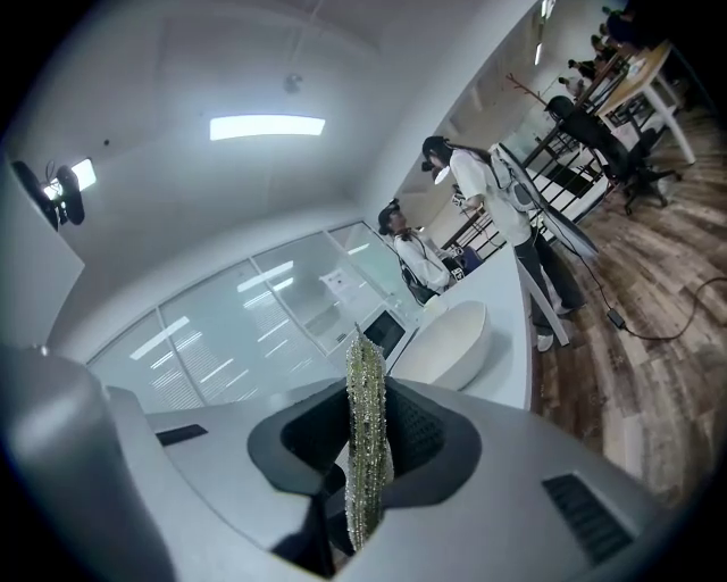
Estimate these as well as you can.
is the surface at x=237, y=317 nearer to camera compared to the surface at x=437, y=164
no

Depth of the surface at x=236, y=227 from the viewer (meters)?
1.80

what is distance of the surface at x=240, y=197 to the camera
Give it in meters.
1.71

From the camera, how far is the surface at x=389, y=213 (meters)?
1.33

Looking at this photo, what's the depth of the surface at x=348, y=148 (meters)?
2.35

